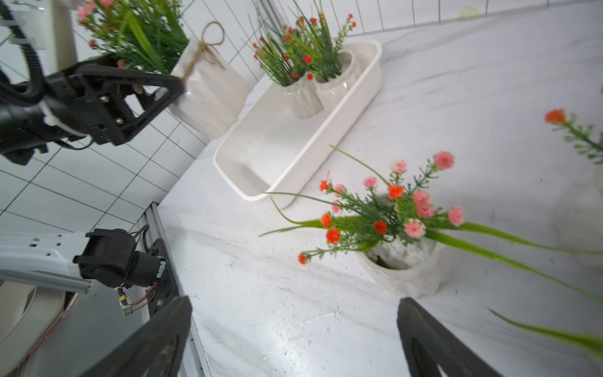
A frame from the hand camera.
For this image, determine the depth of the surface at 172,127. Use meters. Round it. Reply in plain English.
From the viewpoint of this photo, the surface at 172,127 is 0.68 metres away.
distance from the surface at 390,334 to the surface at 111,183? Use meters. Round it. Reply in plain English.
The actual distance between the surface at 390,334 and the surface at 111,183 is close to 0.78 metres.
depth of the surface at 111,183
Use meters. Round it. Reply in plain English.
From where the picture was taken, the surface at 111,183 is about 0.63 metres away.
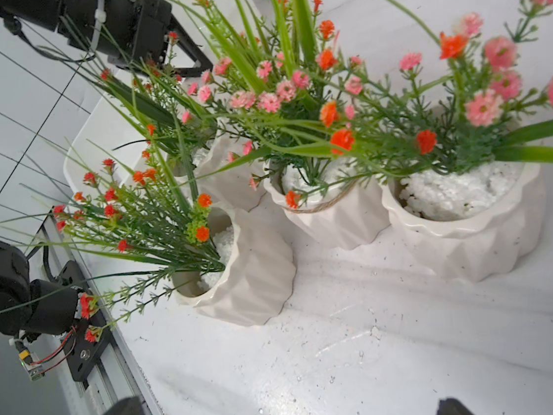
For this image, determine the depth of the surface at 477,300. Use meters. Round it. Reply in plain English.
From the viewpoint of this photo, the surface at 477,300 is 0.22 metres away.
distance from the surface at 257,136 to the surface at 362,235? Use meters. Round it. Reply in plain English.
The actual distance between the surface at 257,136 and the surface at 362,235 is close to 0.12 metres.
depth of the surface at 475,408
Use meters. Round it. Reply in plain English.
From where the picture was taken, the surface at 475,408 is about 0.19 metres away.
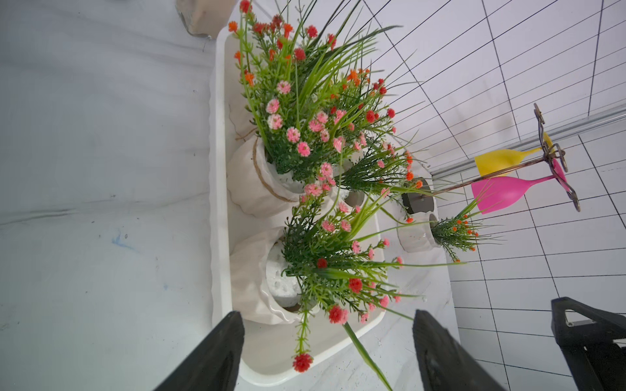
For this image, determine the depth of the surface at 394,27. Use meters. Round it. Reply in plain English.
From the viewpoint of this photo, the surface at 394,27 is 0.44 metres away.
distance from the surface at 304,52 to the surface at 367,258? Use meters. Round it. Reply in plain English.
The actual distance between the surface at 304,52 and the surface at 367,258 is close to 0.17 metres.
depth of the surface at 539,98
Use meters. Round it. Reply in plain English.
From where the picture was taken, the surface at 539,98 is about 0.60 metres away.
